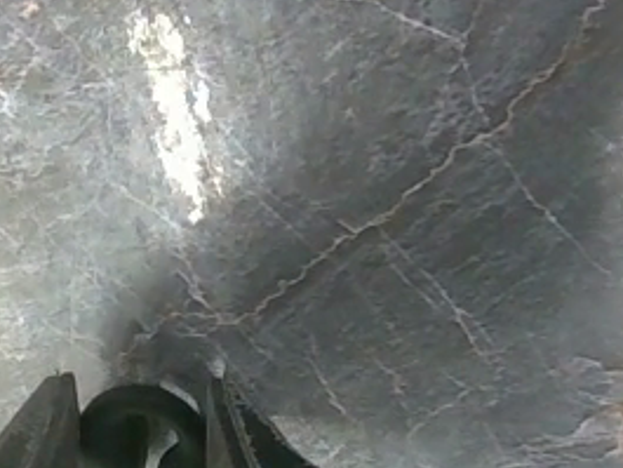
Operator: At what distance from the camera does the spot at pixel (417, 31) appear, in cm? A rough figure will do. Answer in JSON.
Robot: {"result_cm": 12}
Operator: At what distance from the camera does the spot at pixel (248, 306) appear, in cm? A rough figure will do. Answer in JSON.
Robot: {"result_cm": 14}
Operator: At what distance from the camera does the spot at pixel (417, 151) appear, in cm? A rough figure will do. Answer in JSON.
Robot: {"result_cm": 13}
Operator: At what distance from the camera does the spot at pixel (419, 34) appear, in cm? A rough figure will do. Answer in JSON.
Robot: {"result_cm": 12}
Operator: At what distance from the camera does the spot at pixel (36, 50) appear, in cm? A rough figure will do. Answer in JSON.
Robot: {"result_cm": 14}
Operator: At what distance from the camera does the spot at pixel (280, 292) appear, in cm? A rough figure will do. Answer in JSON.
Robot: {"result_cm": 14}
